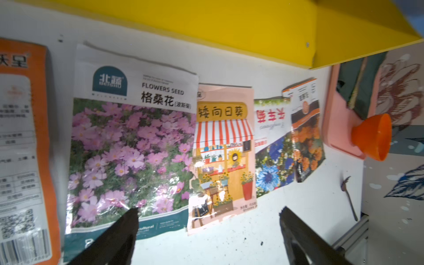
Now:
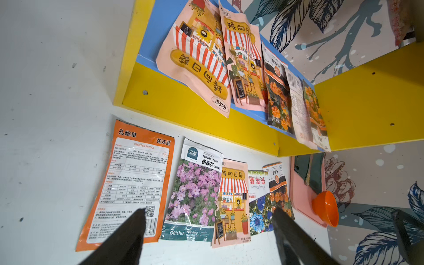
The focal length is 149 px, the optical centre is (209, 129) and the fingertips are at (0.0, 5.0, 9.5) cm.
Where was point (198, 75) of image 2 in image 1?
out of view
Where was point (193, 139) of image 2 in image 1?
[110, 46]
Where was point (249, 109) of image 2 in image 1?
out of view
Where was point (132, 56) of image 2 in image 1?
out of view
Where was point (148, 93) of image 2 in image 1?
out of view
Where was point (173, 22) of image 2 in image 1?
out of view
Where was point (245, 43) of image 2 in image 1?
out of view
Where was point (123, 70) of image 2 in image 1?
out of view
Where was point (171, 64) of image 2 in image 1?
out of view
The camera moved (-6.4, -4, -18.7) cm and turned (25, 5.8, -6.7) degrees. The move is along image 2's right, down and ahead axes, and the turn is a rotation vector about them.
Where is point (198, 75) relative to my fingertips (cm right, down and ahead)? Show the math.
In image 1: out of view, so can't triangulate
Depth by eye ~ 18.3 cm
Right of the camera ~ -1.3 cm
Down from the camera ~ -6.2 cm
Offset = (right, down, depth) - fingertips = (-1.3, -6.2, 18.3) - (0.0, 5.0, 9.5) = (-1.3, -11.2, 8.8) cm
Between the fingers? no
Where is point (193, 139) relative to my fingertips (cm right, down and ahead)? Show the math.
In image 1: (110, 46)
Lens distortion: small
With the camera's turn undone = (110, 46) rotated by (-25, -5.8, 6.7) degrees = (109, 105)
Shift in x = 109 - 193 = -84 px
Pixels from centre = 109 - 209 = -100 px
Depth = (focal length * move right - pixels from centre * move ahead) / shift = (149 * (-6.4) - (-100) * (-18.7)) / (-84) = (-953.6 - 1870) / (-84) = -2823.6 / (-84) = 33.6 cm
Right of the camera ~ -3.6 cm
Down from the camera ~ 2.1 cm
Offset = (right, down, depth) - fingertips = (-3.6, 2.1, 33.6) - (0.0, 5.0, 9.5) = (-3.6, -2.9, 24.1) cm
Between the fingers? no
